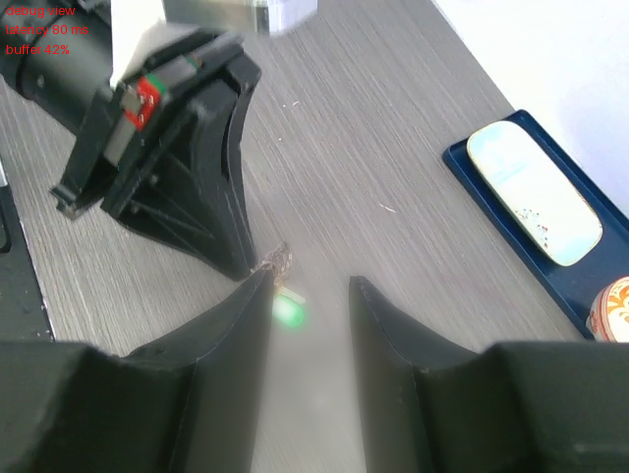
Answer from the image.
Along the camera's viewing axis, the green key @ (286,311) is 39.1 cm out.
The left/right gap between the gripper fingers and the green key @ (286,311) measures 2.8 cm left.
